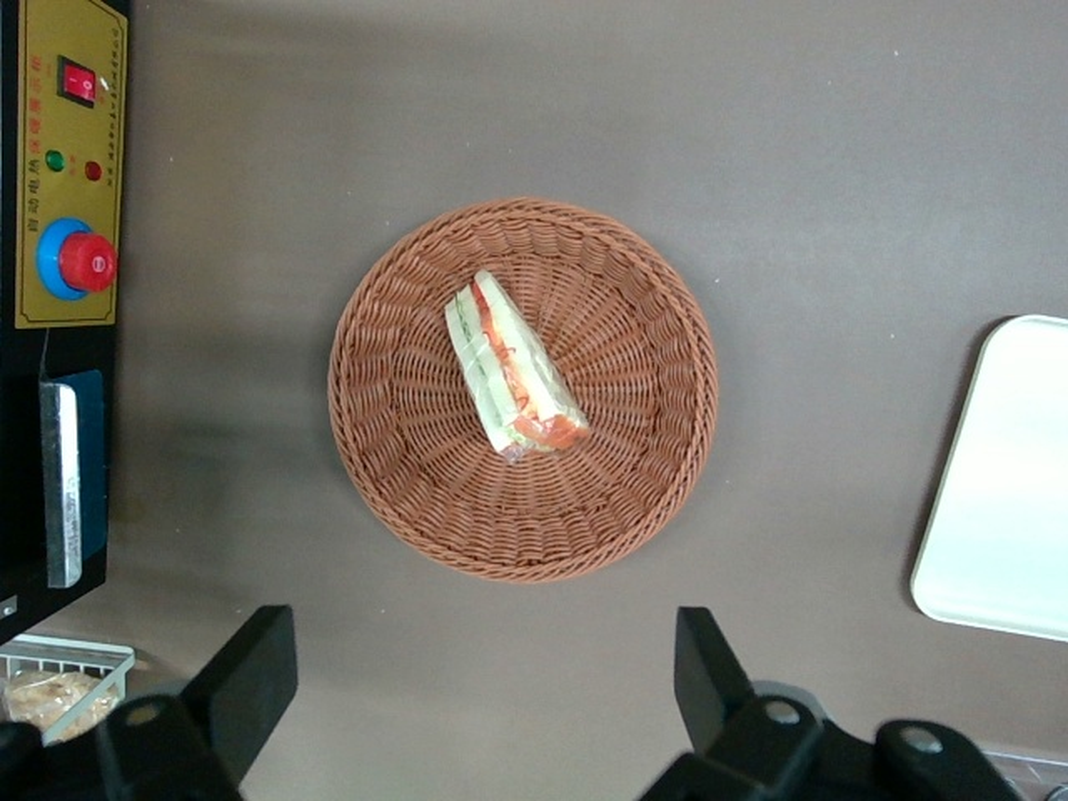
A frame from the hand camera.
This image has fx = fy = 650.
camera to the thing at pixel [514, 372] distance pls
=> 43.3 cm
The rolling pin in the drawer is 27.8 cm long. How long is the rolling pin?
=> 27.8 cm
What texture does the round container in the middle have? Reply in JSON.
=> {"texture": "woven"}
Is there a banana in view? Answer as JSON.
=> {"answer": "no"}
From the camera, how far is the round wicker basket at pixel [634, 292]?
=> 49.5 cm
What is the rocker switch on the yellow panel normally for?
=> turning power on or off
